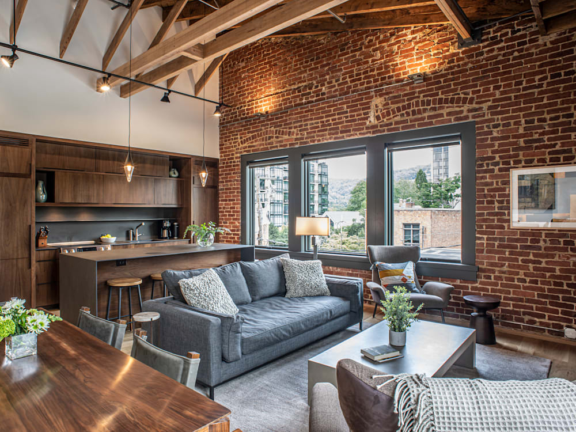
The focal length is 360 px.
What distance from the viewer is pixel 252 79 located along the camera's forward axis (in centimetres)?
689

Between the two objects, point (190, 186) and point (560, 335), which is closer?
point (560, 335)

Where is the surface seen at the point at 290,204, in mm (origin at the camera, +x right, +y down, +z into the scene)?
(35, -196, 6355)

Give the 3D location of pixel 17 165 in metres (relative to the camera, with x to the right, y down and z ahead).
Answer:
(-3.76, -0.71, 5.07)

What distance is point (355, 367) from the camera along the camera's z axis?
112cm

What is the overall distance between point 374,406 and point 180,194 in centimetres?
670

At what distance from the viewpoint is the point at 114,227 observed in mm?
6582

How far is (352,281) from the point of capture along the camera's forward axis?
169 inches

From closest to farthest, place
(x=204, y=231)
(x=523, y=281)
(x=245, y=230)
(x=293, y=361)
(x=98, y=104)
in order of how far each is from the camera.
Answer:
(x=293, y=361) < (x=523, y=281) < (x=204, y=231) < (x=98, y=104) < (x=245, y=230)

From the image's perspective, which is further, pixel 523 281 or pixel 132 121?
pixel 132 121

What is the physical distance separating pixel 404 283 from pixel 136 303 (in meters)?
3.27

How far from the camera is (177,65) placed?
5.42 m

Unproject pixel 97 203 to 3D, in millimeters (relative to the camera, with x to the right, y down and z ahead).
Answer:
(-3133, -204, 6004)

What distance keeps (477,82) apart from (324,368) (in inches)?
152

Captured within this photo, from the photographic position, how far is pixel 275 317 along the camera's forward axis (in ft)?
11.1

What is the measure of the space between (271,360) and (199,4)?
232 inches

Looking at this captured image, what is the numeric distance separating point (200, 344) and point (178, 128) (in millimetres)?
5222

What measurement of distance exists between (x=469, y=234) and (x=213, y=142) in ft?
16.8

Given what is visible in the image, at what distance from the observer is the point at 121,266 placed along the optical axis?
13.8ft

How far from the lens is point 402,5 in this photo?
4.09 m

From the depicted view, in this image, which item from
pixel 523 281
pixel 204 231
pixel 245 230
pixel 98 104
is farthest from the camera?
pixel 245 230

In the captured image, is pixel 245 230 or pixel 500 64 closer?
pixel 500 64

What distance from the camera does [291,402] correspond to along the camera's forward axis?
8.68 ft
